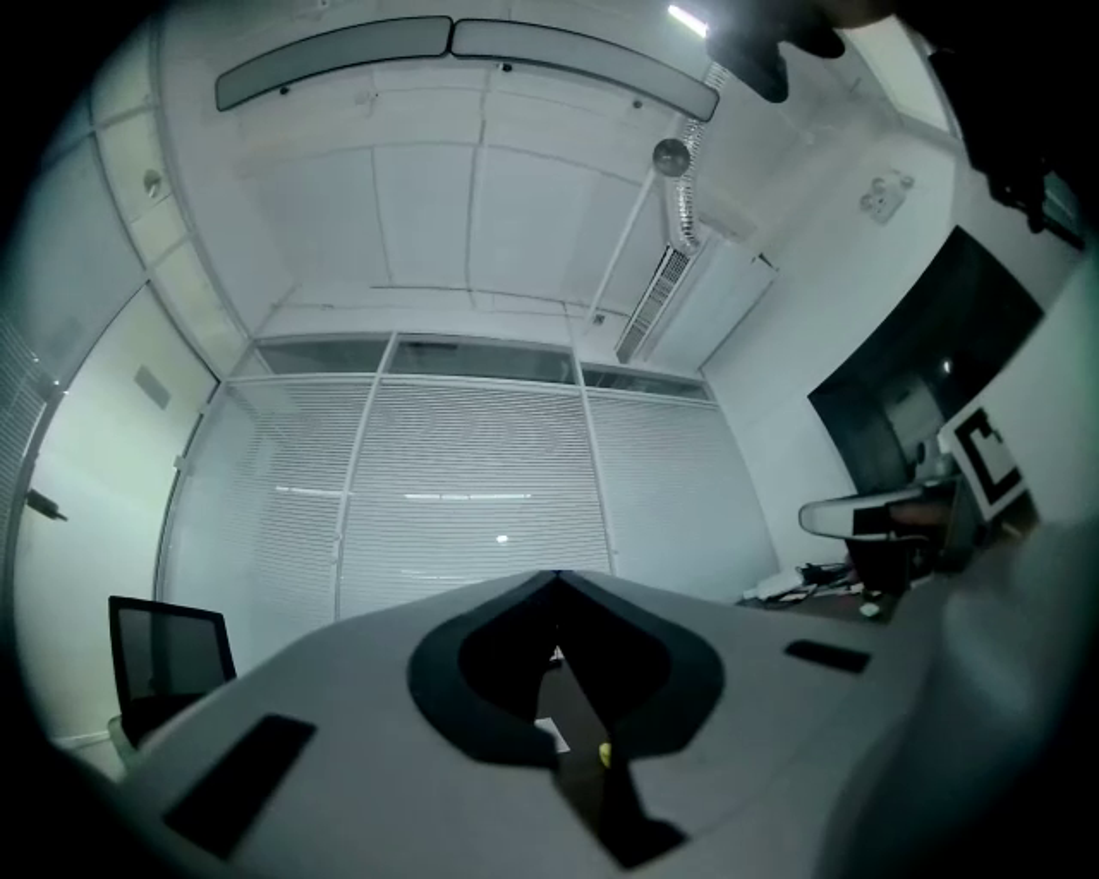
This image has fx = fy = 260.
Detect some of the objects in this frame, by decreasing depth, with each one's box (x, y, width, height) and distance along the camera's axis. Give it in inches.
white window blind: [589, 390, 187, 211]; 56.4 in
white air conditioner: [632, 235, 144, 138]; 53.6 in
white window blind: [340, 378, 270, 238]; 48.4 in

